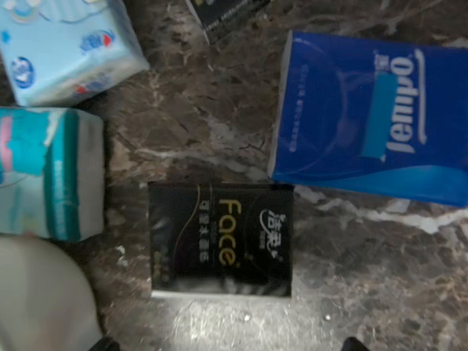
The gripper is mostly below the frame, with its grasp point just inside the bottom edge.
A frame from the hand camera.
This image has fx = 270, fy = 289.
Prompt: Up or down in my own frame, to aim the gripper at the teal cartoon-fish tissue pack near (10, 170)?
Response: up

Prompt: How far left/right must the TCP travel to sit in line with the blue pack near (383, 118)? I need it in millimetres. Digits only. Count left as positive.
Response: -57

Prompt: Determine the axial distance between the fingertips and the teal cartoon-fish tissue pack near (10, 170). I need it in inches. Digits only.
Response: 1.6

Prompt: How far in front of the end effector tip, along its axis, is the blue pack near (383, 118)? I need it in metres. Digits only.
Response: 0.036

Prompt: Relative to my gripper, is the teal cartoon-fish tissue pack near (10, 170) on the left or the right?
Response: left

